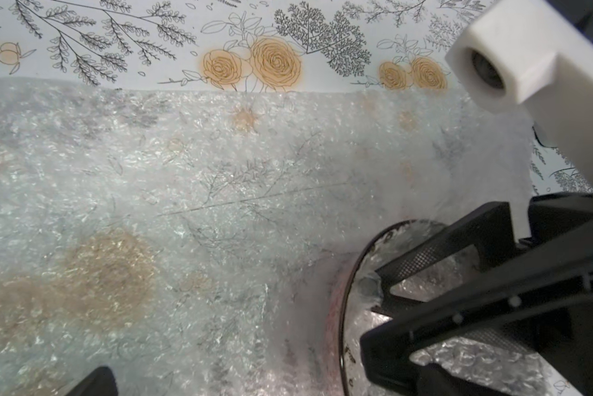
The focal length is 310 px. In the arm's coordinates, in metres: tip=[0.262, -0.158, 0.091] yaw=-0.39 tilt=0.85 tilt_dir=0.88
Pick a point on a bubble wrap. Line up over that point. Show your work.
Bubble wrap: at (167, 219)
Spot straight below the gripper: (218, 353)
Offset right in the picture ≈ -0.031 m
Offset up in the picture ≈ 0.065 m
Picture right, in the arm's axes = (cos(yaw), sin(yaw)) = (cos(-0.39), sin(-0.39)) = (0.925, -0.380)
Picture up, in the arm's axes = (-sin(yaw), cos(yaw)) = (0.380, 0.925)
Move = offset right × picture right + offset up × picture up = -0.031 × (0.925, -0.380) + 0.065 × (0.380, 0.925) = (-0.004, 0.072) m
Target = tip + move = (0.262, -0.158) + (-0.004, 0.072) = (0.258, -0.086) m
Distance to move = √((-0.004)² + 0.072²) = 0.072 m
Lined up before moving (within 0.02 m)? 0.072 ≥ 0.02, so no
